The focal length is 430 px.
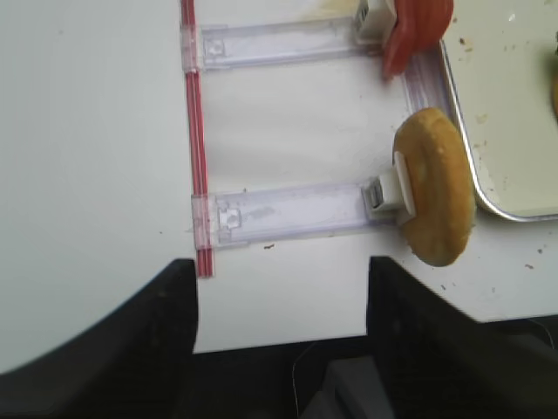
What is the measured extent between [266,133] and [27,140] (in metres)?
0.174

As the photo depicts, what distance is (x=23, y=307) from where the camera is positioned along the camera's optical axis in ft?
0.934

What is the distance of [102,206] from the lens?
0.301 metres

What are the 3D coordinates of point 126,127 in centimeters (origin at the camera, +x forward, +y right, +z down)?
(31.6, -11.3, -4.5)

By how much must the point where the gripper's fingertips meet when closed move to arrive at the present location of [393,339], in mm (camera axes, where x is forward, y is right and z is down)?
(-24, 25, 6)

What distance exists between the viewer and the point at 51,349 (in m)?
0.278

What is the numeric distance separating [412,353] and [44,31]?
362 millimetres

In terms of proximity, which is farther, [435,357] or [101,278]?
[101,278]

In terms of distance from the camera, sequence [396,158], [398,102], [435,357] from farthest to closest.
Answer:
[398,102], [396,158], [435,357]

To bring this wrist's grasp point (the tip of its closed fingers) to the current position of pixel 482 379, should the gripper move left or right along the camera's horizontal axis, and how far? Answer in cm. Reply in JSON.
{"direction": "right", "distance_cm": 2.8}

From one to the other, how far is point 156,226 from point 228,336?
89 mm

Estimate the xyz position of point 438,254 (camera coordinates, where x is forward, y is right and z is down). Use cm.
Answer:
(23.0, 8.5, 3.5)

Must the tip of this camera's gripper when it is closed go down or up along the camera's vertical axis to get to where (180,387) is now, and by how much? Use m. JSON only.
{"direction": "down", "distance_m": 0.020}

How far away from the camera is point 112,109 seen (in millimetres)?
319

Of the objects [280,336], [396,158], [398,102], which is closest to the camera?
[396,158]

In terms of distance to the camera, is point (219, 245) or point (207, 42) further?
point (207, 42)

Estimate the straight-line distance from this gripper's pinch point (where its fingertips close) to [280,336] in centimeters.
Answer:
17.3

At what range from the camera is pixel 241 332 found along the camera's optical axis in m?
0.281

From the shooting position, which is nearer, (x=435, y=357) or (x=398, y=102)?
(x=435, y=357)

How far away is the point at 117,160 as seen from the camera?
0.309m

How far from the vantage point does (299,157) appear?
1.018 ft

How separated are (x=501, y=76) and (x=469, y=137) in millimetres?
57

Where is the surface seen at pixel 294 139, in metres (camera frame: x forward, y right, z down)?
(0.314, 0.011, -0.037)

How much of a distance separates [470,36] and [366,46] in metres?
0.081

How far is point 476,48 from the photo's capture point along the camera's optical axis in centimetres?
33.2

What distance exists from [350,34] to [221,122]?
0.403 feet

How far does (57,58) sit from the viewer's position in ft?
1.084
